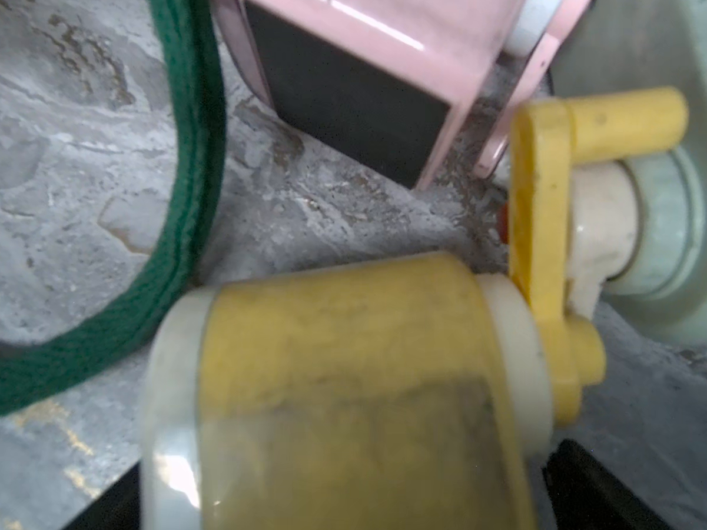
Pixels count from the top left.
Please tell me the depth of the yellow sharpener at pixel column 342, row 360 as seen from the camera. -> approx. 67 mm
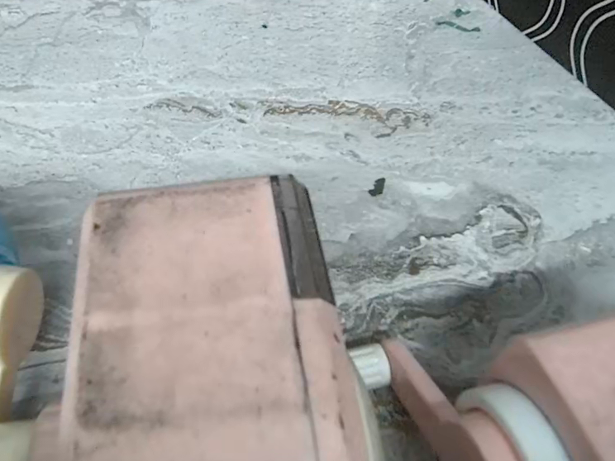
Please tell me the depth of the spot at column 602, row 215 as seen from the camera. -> approx. 224 mm
